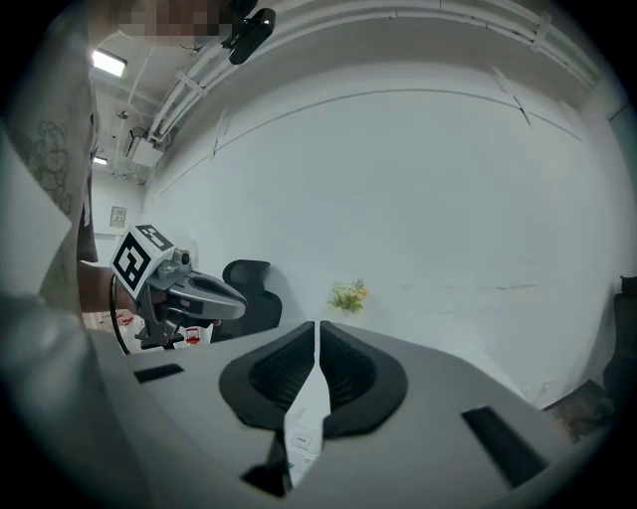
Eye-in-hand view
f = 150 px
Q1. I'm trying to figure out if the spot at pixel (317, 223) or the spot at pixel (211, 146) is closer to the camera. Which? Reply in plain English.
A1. The spot at pixel (317, 223) is nearer the lens.

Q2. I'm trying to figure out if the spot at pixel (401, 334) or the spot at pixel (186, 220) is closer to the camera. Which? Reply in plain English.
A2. The spot at pixel (401, 334) is nearer the lens.

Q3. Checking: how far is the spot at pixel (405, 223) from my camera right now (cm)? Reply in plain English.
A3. 53.6 centimeters.

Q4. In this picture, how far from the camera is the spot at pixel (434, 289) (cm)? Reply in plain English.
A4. Approximately 49.4 centimeters.

